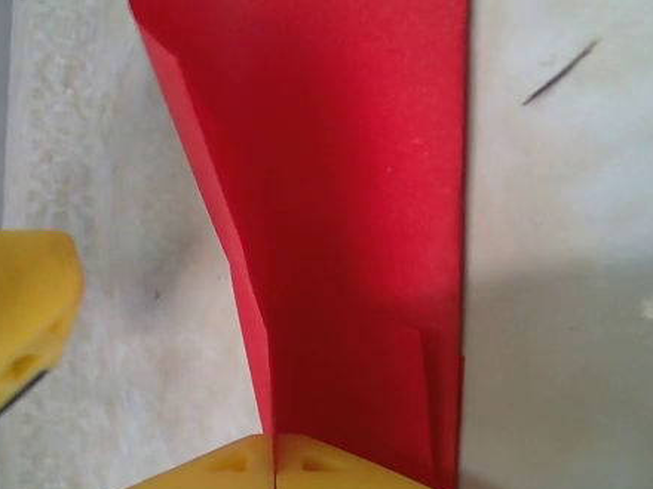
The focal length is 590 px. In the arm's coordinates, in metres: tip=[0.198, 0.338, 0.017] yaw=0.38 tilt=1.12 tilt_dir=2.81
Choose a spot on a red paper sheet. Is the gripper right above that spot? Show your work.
Red paper sheet: at (300, 14)
Spot straight below the gripper: (339, 455)
Error right in the image ~ -0.002 m
Error up in the image ~ 0.083 m
Image right, in the arm's axes = (cos(yaw), sin(yaw)) = (cos(0.38), sin(0.38)) = (0.929, 0.371)
Image up, in the arm's axes = (-sin(yaw), cos(yaw)) = (-0.371, 0.929)
Move = error right * image right + error up * image up = -0.002 * (0.929, 0.371) + 0.083 * (-0.371, 0.929) = (-0.033, 0.076) m
Target = tip + move = (0.198, 0.338) + (-0.033, 0.076) = (0.165, 0.414) m
Distance to move = sqrt((-0.033)**2 + 0.076**2) = 0.083 m
Lined up (within 0.02 m)? 0.083 >= 0.02, so no
